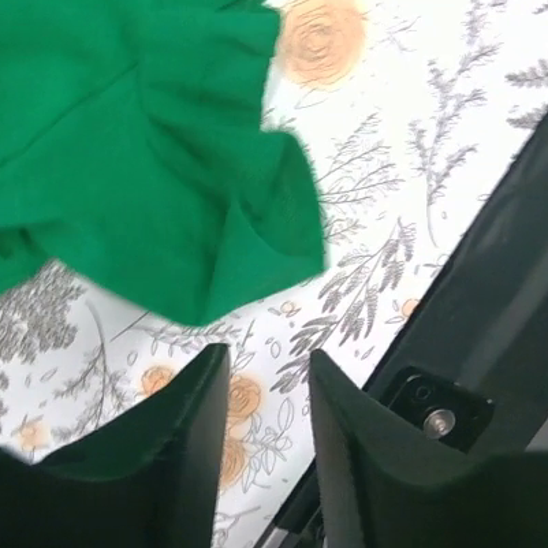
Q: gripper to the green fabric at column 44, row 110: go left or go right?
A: Left.
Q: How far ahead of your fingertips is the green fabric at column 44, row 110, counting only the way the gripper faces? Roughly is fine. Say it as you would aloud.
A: Ten centimetres.
